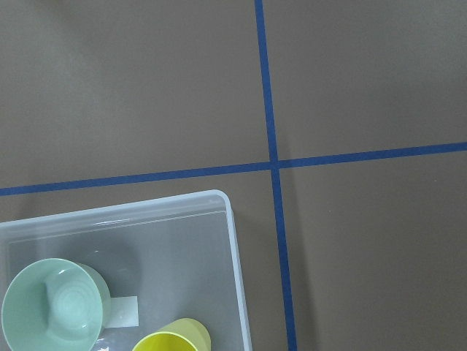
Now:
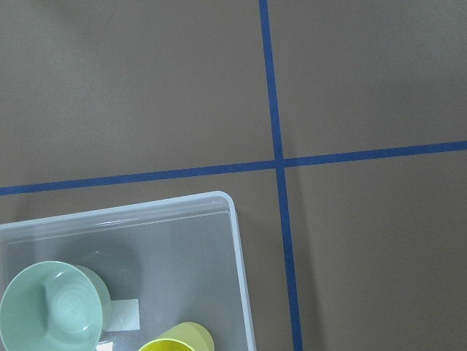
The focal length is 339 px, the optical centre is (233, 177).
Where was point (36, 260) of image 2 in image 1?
[37, 258]
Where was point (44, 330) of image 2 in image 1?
[45, 326]
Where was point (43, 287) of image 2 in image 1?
[45, 284]
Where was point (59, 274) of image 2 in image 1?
[61, 272]
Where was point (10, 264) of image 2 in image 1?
[12, 262]
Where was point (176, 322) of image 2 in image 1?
[174, 318]
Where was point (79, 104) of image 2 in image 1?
[81, 107]
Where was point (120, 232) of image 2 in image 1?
[119, 231]
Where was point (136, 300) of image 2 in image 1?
[135, 297]
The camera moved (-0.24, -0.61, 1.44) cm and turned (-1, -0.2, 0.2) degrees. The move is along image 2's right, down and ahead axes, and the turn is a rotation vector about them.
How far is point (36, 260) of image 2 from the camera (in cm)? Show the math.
In image 1: (37, 258)
Lens distortion: small
Corrected for the turn = (37, 258) rotated by (1, 0.2, -0.2) degrees = (40, 252)
Shift in y = 252 - 260 = -8 px, too small to triangulate
Depth by eye ≈ 41.7 cm
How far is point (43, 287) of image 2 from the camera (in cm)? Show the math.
In image 1: (45, 284)
Lens distortion: small
Corrected for the turn = (45, 284) rotated by (1, 0.2, -0.2) degrees = (48, 278)
Shift in y = 278 - 287 = -9 px, too small to triangulate
Depth by eye ≈ 41.2 cm
